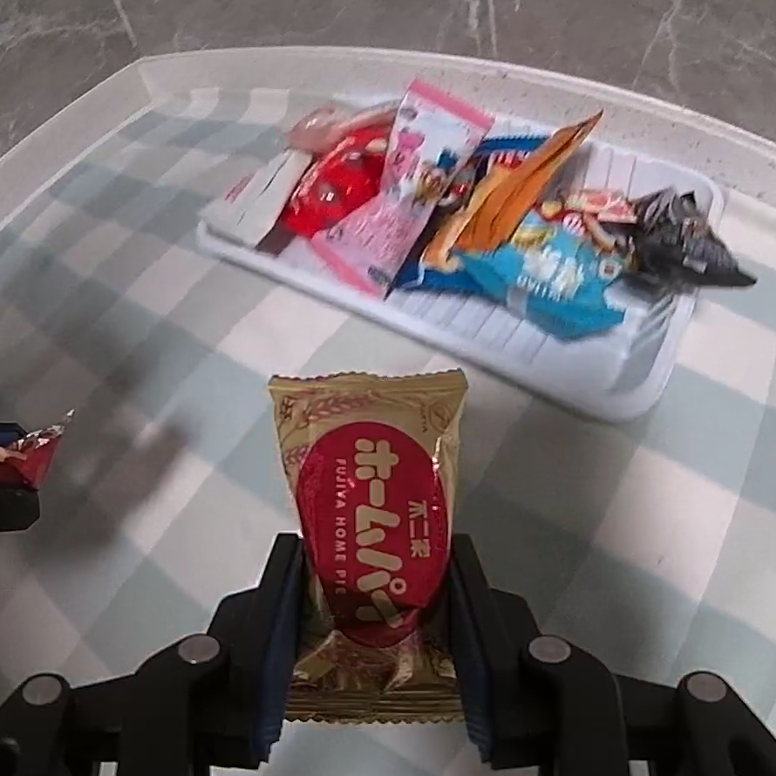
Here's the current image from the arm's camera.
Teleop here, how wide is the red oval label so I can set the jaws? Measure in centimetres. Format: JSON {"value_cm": 2.8}
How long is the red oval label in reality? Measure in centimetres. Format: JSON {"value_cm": 4.5}
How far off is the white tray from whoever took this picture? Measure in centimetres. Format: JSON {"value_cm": 22.1}
